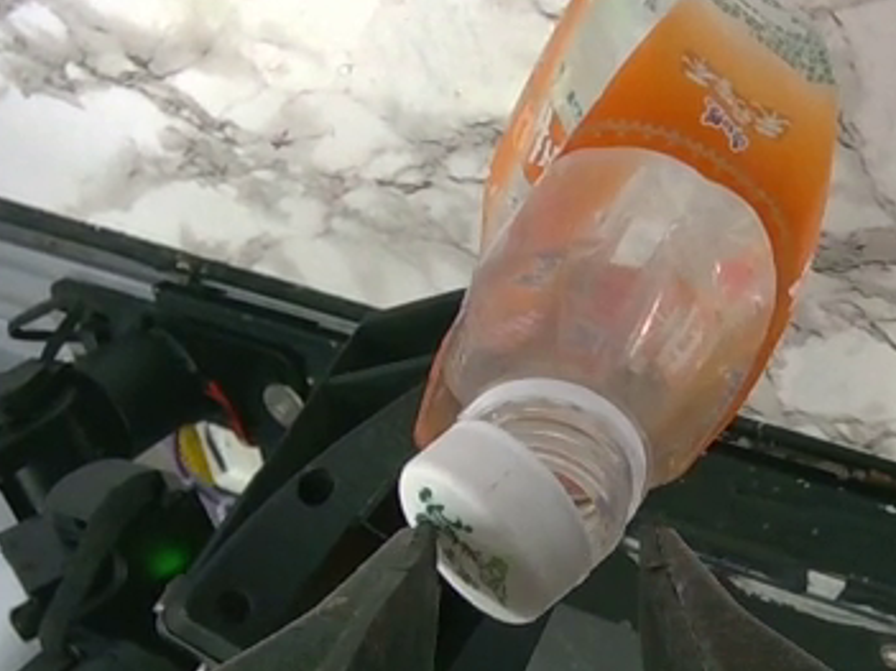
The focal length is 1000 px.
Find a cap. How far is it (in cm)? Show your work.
Pixel: (514, 549)
Opposite edges: (432, 445), (560, 598)
Apparent span = √((560 - 432)² + (598 - 445)²) = 199 px
Actual span ≈ 2.9 cm
Depth = focal length · actual span / apparent span = 1000 · 2.9 / 199 = 14.6 cm
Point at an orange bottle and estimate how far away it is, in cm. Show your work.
Pixel: (657, 192)
Opposite edges: (482, 240), (771, 350)
Apparent span = √((771 - 482)² + (350 - 240)²) = 309 px
Actual span ≈ 5.7 cm
Depth = focal length · actual span / apparent span = 1000 · 5.7 / 309 = 18.4 cm
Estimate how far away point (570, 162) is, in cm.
17.4
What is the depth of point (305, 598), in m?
0.24
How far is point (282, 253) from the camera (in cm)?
50.0
